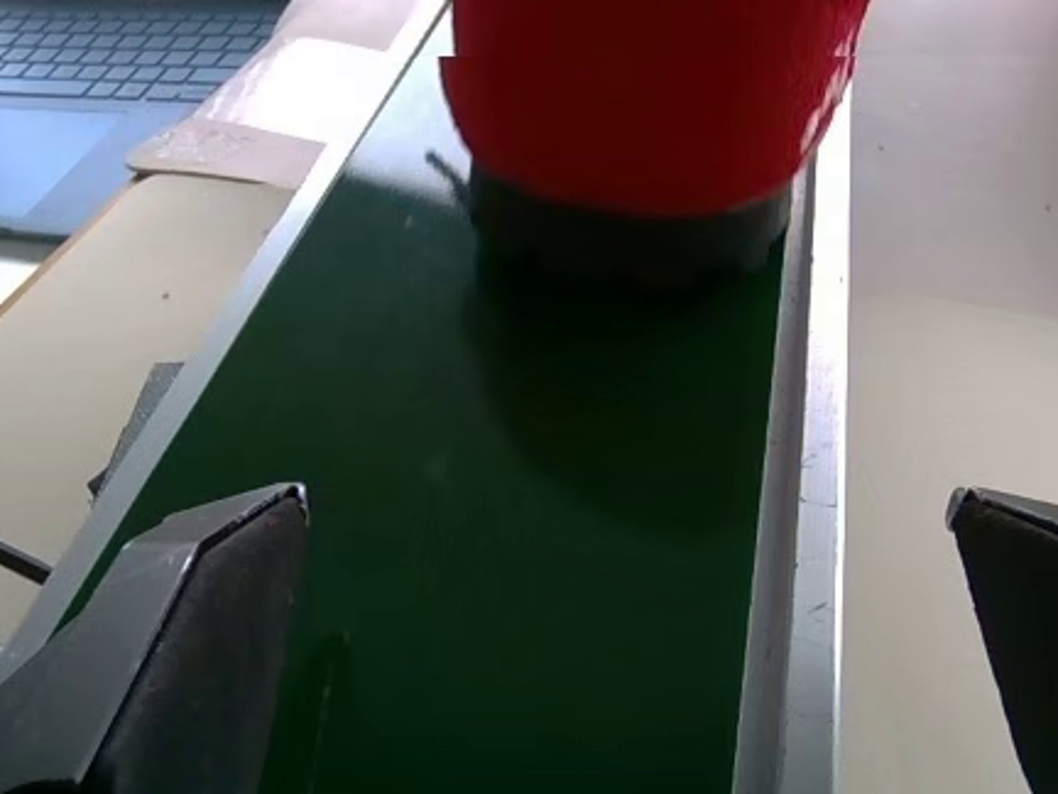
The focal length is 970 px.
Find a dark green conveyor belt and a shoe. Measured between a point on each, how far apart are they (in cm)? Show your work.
Dark green conveyor belt: at (500, 618), depth ≈ 12.2 cm
Shoe: at (655, 45), depth ≈ 14.0 cm
Offset across the image ≈ 8.4 cm
Depth offset = 14.0 - 12.2 = 1.8 cm
Total distance = √(offset across the image² + depth offset²) = √(8.4² + 1.8²) = 8.6 cm
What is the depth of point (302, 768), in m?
0.108
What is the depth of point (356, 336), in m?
0.158
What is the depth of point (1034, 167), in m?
0.287
